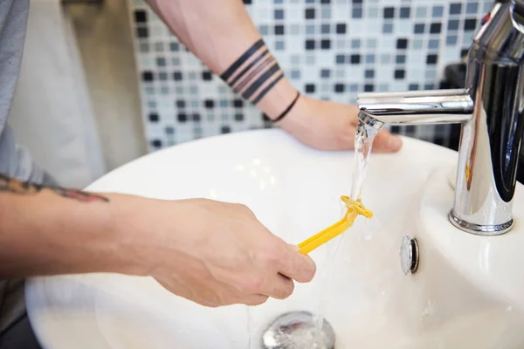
Q1. Am I right that the faucet spout at column 416, row 107 is wider than 5cm?
(a) Yes
(b) No
A1. (b) No

Q2. Measure longest side of the faucet base.
(a) 5.1cm
(b) 2.7cm
A2. (a) 5.1cm

